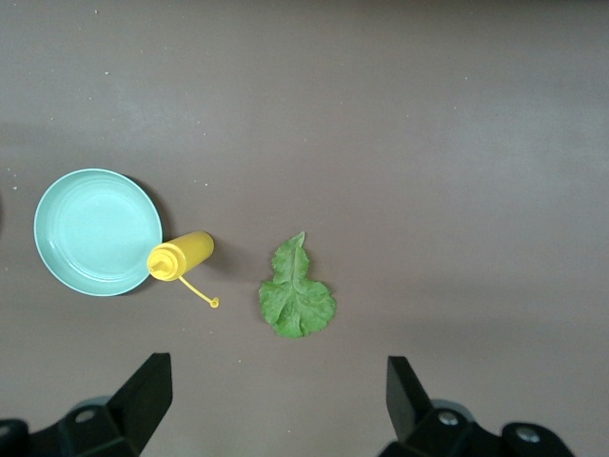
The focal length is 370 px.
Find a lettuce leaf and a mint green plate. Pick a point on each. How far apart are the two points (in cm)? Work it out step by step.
Lettuce leaf: at (297, 304), depth ≈ 59.0 cm
Mint green plate: at (98, 230), depth ≈ 58.1 cm
Gap across the image ≈ 33.7 cm
Depth gap = 59.0 - 58.1 = 0.9 cm
Straight-line distance = √(gap across the image² + depth gap²) = √(33.7² + 0.9²) = 33.7 cm
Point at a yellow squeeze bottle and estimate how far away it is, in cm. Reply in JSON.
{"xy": [174, 257], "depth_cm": 44.0}
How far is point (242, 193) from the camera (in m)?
0.58
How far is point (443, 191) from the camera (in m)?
0.57
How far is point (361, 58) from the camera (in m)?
0.55
